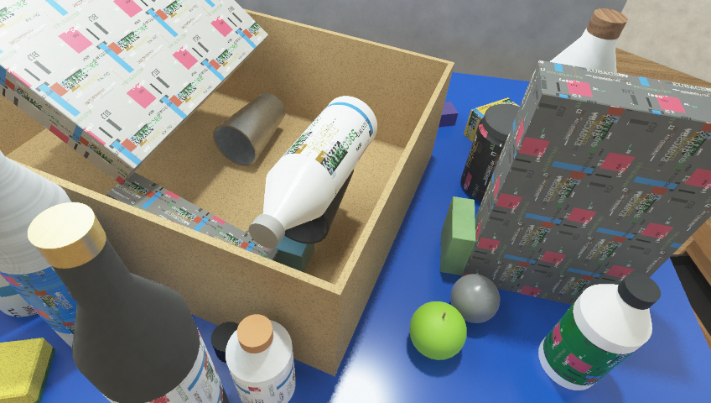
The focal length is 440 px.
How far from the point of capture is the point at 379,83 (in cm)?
67.1

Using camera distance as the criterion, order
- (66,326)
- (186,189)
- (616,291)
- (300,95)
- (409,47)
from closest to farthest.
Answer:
(616,291)
(66,326)
(186,189)
(300,95)
(409,47)

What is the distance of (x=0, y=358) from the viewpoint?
17.35 inches

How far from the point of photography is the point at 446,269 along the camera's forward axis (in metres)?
0.571

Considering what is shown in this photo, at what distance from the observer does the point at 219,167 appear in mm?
680

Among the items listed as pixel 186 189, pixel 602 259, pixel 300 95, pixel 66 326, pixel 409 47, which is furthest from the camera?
pixel 409 47

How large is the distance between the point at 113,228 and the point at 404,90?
43.2 centimetres

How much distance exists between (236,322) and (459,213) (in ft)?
0.964

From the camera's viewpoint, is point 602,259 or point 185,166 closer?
point 602,259

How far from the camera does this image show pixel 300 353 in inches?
18.55

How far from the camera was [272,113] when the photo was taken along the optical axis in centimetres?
68.9

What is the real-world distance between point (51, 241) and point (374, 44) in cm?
51.3

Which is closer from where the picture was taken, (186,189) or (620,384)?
(620,384)

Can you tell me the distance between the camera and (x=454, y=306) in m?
0.512

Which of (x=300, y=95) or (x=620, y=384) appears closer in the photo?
(x=620, y=384)

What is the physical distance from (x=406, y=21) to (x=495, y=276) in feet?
2.014

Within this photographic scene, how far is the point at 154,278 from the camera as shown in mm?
484

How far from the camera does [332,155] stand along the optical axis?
1.449ft

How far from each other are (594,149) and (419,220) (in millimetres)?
284

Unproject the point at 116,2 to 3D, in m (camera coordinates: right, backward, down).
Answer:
(-0.271, -0.500, -0.225)

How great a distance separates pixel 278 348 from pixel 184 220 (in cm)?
20.0

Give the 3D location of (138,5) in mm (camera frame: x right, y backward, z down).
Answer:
(-254, -516, -229)

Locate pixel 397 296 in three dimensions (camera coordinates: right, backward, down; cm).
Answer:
(5.2, -54.9, 11.9)
